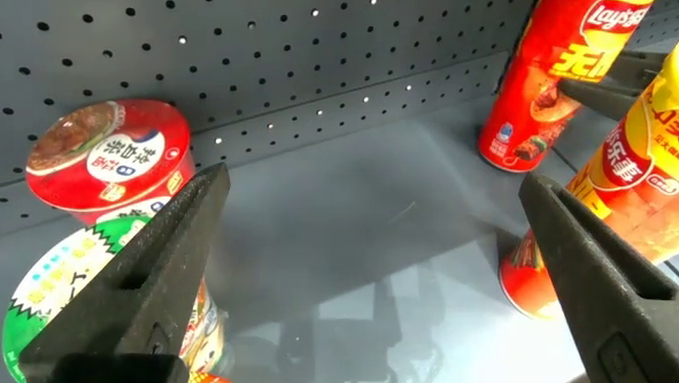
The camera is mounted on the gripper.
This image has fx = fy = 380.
Distance of the spot at <414, 10> from the lens (mm)?
=> 321 millimetres
depth of the spot at <391, 372>
Use mm.
=> 275 millimetres
Tell me the distance from the viewpoint to the spot at <15, 137>. Use mm.
=> 274 millimetres
Which is the far one, the spot at <145, 370> or the spot at <522, 138>?
=> the spot at <522, 138>
Give me the range from the camera to the spot at <637, 268>. Use mm.
=> 83 millimetres
